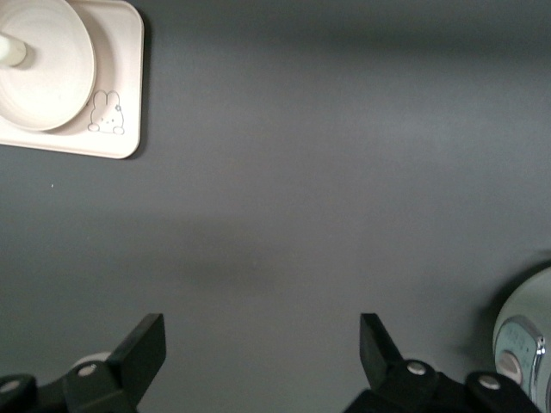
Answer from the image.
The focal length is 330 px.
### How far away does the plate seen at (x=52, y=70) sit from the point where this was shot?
Approximately 19.4 inches

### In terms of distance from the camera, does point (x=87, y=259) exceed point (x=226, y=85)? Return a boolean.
True

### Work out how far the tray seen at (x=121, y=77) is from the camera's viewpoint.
Approximately 19.2 inches

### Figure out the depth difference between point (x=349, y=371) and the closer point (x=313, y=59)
Approximately 2.9 inches

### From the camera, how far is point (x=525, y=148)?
Approximately 17.7 inches

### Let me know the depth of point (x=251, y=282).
Approximately 20.8 inches

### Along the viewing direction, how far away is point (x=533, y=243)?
Approximately 18.5 inches

